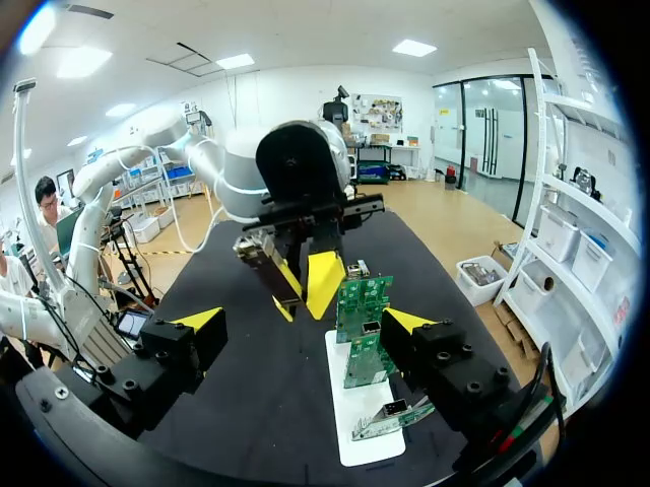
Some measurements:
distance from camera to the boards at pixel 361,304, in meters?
0.249
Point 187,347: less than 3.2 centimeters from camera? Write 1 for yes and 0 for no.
0
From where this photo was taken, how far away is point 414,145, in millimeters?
3741
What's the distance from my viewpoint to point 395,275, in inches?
17.7
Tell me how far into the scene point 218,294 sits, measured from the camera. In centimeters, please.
42.7
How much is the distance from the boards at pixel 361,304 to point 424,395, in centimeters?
17.0
